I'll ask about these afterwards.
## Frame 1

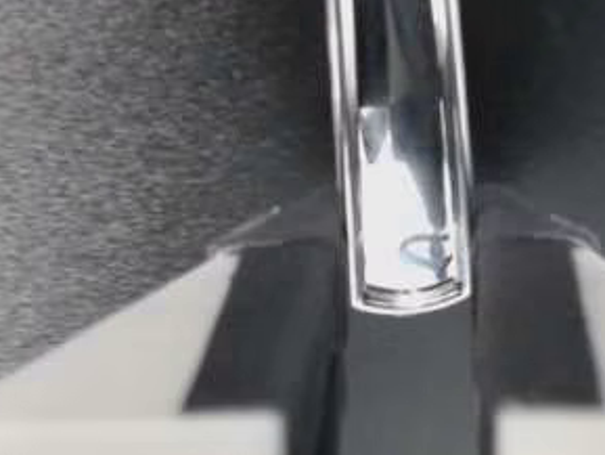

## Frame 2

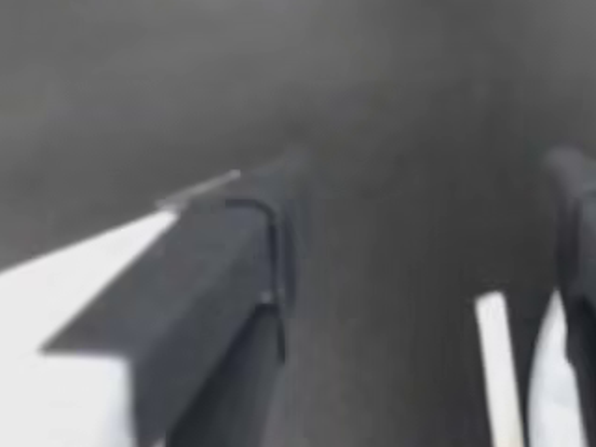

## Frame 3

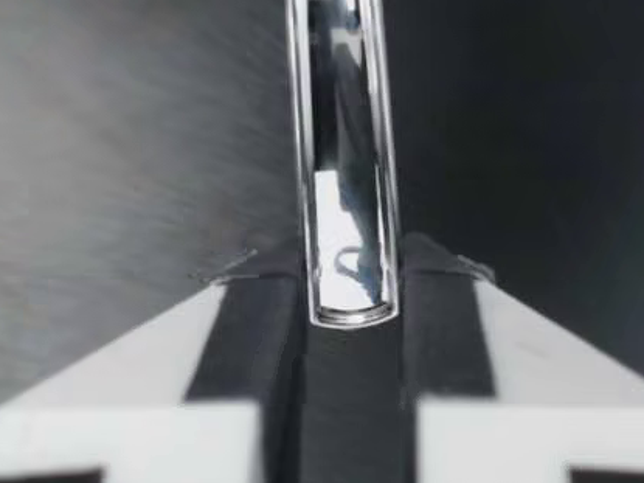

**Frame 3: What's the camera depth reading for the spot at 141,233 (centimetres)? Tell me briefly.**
Approximately 25.0 cm.

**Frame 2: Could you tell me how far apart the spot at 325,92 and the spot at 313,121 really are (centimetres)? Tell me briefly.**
Around 1.6 cm.

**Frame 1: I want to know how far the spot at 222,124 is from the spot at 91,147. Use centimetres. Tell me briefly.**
About 1.8 cm apart.

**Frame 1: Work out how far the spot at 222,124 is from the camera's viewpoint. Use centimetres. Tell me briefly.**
I'd say 17.2 cm.

